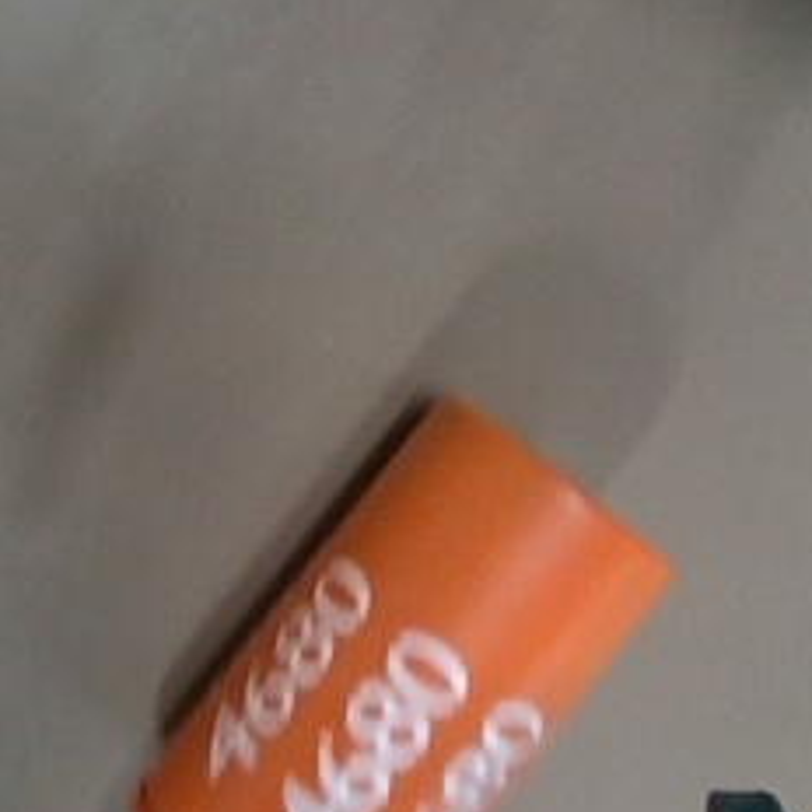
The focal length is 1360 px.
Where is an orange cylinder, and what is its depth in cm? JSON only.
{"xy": [407, 740], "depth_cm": 19.0}
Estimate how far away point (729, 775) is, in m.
0.265
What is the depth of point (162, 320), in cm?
20.4
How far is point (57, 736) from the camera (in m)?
0.215
